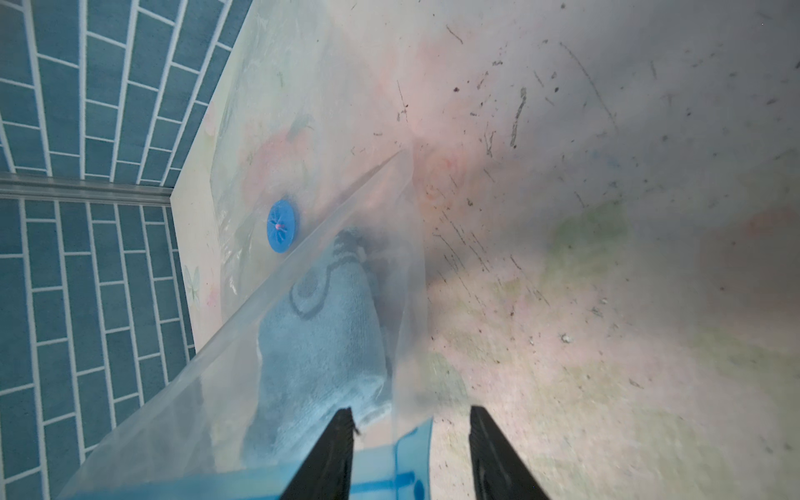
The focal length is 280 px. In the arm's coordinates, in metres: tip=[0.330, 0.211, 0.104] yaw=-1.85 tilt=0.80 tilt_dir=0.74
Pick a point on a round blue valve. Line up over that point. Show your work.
Round blue valve: at (281, 224)
Spot straight below the gripper: (510, 344)
Error right in the picture ≈ -0.260 m
Error up in the picture ≈ 0.070 m
Picture right, in the arm's axes = (cos(yaw), sin(yaw)) = (cos(-1.85), sin(-1.85)) = (-0.276, -0.961)
Picture up, in the arm's axes = (-sin(yaw), cos(yaw)) = (0.961, -0.276)
Move = error right × picture right + error up × picture up = -0.260 × (-0.276, -0.961) + 0.070 × (0.961, -0.276) = (0.139, 0.231) m
Target = tip + move = (0.330, 0.211) + (0.139, 0.231) = (0.469, 0.442) m
Length of the move = √(0.139² + 0.231²) = 0.270 m
Lined up to begin with (within 0.02 m)? 0.270 ≥ 0.02, so no
